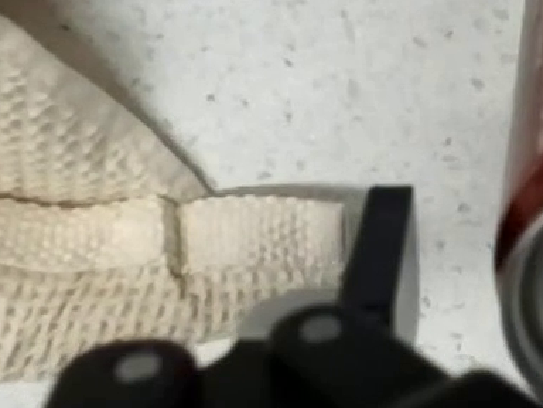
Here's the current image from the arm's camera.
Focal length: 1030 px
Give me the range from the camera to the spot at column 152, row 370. 4.4 in.
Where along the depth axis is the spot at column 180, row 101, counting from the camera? 10.4 in.
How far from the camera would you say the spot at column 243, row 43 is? 9.8 in.
